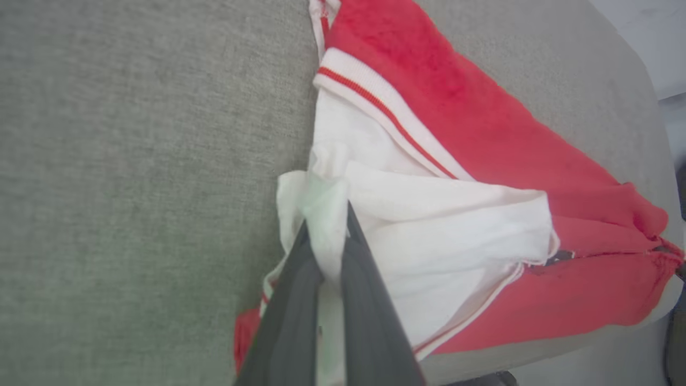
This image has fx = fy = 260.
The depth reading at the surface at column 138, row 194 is 97 mm.
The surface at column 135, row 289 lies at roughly 96 mm from the camera.
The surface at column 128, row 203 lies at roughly 96 mm from the camera.
